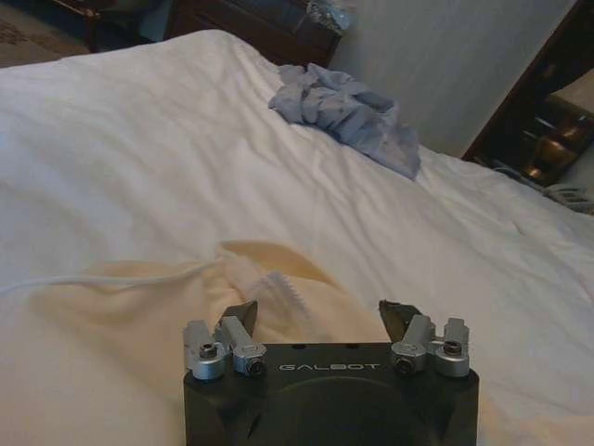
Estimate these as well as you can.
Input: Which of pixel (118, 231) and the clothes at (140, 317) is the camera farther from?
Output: Pixel (118, 231).
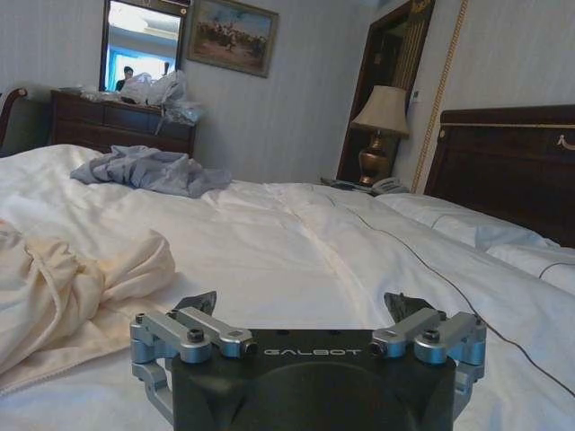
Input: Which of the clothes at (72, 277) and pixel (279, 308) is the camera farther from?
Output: Pixel (279, 308).
